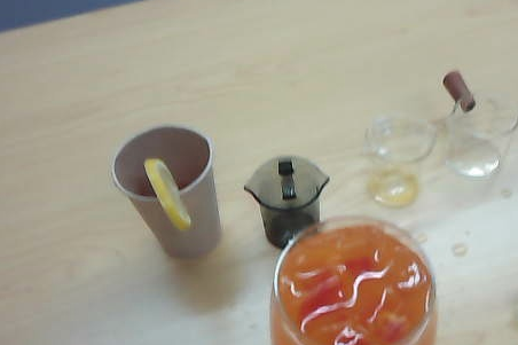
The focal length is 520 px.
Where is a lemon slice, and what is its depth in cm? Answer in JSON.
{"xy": [159, 175], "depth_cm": 34.3}
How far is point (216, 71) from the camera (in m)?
0.597
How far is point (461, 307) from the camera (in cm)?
42.4
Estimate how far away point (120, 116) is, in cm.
55.4
